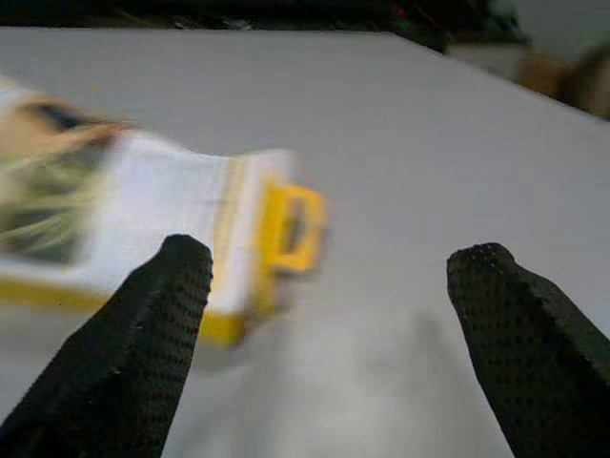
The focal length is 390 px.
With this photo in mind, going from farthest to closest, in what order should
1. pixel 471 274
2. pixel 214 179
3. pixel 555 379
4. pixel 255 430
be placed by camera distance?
pixel 214 179
pixel 255 430
pixel 471 274
pixel 555 379

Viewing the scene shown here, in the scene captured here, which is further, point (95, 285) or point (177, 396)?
point (95, 285)

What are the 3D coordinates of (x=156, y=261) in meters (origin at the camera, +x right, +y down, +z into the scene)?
(-0.032, 0.008, 0.083)

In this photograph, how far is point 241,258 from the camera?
172 millimetres

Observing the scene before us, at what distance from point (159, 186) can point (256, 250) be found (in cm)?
5.4

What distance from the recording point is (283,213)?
206 millimetres

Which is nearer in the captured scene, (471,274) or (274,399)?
(471,274)

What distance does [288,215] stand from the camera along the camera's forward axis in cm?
21.0

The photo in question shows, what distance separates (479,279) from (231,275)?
10.5 centimetres

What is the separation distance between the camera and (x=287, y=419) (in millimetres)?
146

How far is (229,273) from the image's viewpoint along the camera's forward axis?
0.545 ft

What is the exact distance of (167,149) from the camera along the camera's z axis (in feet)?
0.622

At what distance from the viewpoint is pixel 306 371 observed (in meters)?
0.163

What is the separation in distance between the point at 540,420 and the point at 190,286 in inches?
2.83

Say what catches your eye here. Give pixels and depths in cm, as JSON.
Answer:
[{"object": "package", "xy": [134, 215], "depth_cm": 17.1}]

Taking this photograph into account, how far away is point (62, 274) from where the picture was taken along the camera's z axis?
0.510ft

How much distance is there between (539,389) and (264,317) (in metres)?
0.132

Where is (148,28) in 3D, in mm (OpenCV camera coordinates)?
(-407, -513, 1002)
